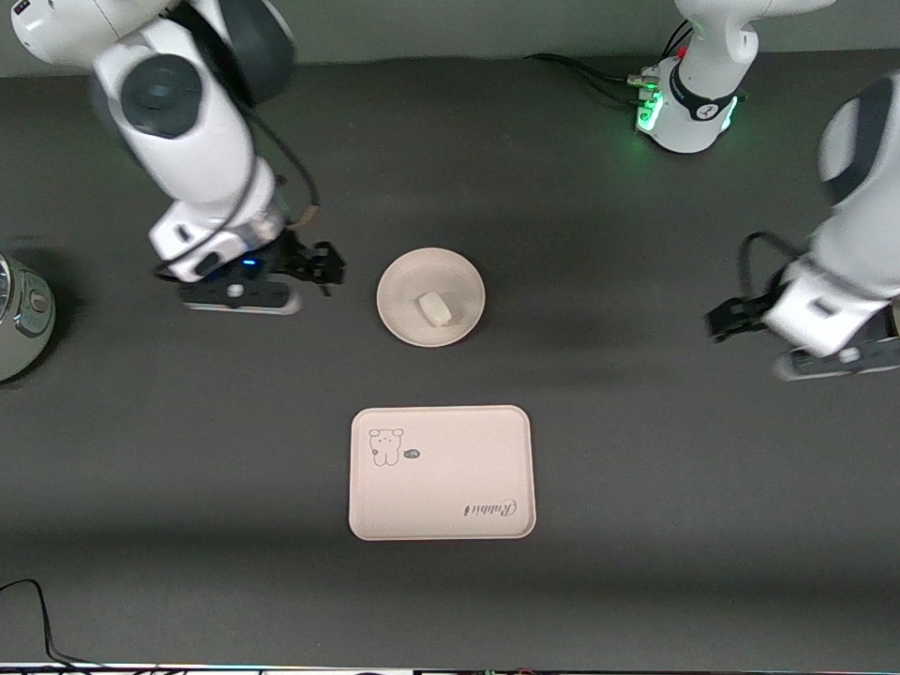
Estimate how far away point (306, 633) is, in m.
0.953
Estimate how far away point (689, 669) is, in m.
0.910
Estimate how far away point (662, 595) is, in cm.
94.8
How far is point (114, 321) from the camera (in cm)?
115.0
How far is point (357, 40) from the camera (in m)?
1.299
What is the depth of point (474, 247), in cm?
117.3
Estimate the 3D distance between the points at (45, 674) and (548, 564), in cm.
80.6
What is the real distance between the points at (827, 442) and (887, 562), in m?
0.194
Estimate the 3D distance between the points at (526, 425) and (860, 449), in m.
0.546
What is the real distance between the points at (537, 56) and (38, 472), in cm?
127.2
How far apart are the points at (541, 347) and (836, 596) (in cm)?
58.7
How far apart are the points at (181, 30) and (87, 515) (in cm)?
83.9
